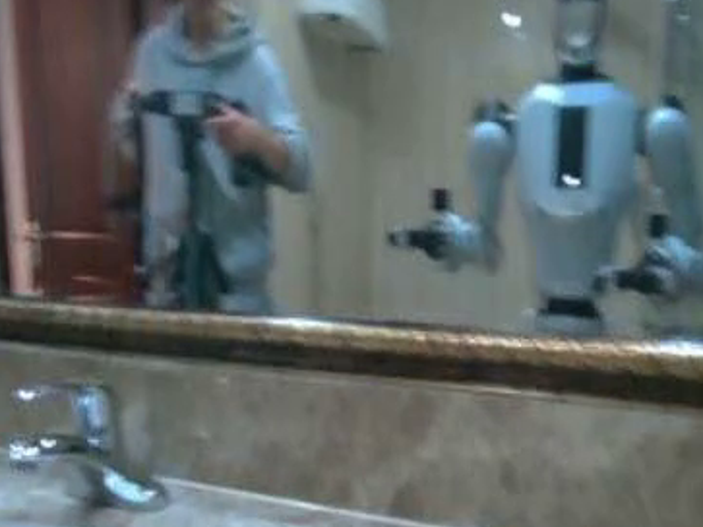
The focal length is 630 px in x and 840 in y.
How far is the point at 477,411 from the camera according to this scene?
691 mm

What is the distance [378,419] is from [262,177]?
707mm

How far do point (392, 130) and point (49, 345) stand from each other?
1.138m

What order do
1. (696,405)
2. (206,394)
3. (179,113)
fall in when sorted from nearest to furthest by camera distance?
1. (696,405)
2. (206,394)
3. (179,113)

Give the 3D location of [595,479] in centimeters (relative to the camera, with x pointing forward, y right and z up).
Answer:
(63.4, 26.1, -17.3)

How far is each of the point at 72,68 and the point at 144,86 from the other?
492 mm

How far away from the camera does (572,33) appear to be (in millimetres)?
1052

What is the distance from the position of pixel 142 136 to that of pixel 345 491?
81.0 centimetres

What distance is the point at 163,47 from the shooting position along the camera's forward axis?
4.526 ft

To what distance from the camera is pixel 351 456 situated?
764mm

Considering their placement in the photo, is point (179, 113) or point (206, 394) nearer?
point (206, 394)

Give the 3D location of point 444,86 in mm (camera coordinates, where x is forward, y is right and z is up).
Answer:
(1850, 273, 381)

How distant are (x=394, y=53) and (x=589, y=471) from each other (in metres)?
1.462

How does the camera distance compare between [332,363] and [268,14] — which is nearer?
[332,363]

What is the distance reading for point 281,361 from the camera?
804mm

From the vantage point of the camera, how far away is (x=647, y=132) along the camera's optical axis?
1.027 m

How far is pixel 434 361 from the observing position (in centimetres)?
70.3

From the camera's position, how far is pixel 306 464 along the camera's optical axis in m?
0.793

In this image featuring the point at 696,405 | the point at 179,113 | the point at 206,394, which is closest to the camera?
the point at 696,405

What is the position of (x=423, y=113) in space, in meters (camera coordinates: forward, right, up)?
(1.870, 0.214, 0.325)

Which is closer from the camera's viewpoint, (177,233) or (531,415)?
(531,415)

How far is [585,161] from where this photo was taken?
104.5 centimetres

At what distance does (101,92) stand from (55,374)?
2.971 ft
